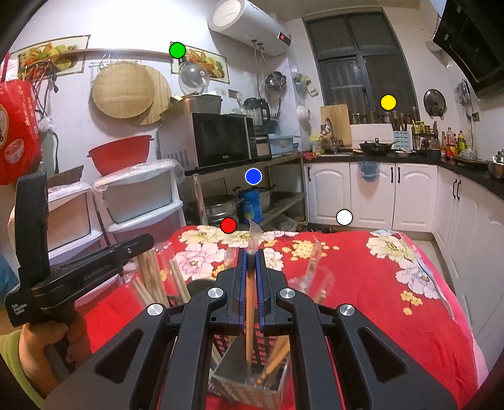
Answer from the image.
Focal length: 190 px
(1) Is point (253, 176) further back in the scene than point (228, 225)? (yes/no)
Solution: yes
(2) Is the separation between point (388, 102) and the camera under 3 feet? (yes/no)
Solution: no
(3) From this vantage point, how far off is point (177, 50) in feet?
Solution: Maybe 3.1 feet.
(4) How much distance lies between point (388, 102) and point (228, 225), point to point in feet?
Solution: It comes to 7.0 feet.
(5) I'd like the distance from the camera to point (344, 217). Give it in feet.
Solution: It's roughly 5.3 feet from the lens.
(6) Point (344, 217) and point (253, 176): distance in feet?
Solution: That's roughly 3.0 feet.
